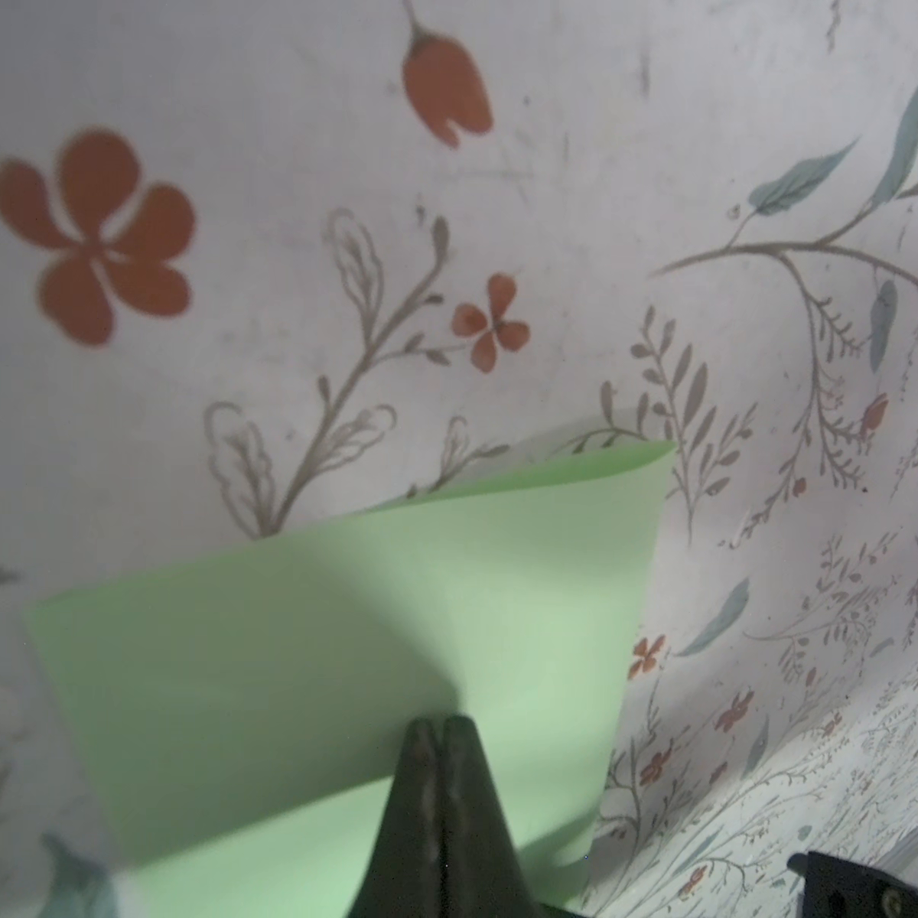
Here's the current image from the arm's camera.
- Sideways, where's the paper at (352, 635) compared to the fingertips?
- Left: 1.4 centimeters.
